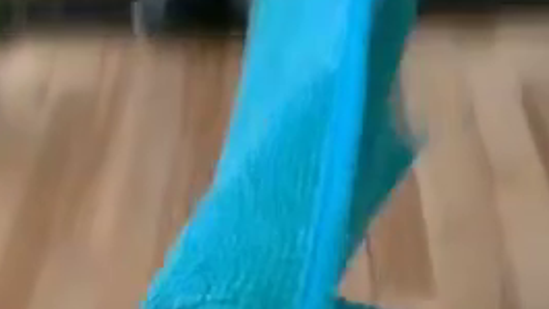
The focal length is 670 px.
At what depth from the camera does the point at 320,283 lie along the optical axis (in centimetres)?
8.1

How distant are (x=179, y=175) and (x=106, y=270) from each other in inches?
3.80

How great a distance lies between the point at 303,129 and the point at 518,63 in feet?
1.73

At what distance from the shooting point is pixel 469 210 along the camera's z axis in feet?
1.53

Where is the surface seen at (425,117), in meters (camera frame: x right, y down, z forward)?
(0.114, -0.027, 0.534)

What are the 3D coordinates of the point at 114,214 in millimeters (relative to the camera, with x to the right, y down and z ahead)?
(-115, 43, 472)

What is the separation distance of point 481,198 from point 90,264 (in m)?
0.27

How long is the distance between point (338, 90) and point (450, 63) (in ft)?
1.68

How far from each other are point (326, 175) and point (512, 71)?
20.43 inches

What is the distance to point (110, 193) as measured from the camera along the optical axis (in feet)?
1.59

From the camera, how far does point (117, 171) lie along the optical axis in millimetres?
504

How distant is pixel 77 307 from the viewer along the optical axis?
1.362 ft

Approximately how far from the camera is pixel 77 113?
55.4 cm

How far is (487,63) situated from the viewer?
22.78 inches

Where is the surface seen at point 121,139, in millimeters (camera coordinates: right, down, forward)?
(-123, -11, 527)

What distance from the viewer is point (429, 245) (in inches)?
17.54

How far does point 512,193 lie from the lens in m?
0.47

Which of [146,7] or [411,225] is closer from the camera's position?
[411,225]

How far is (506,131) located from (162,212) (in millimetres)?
261
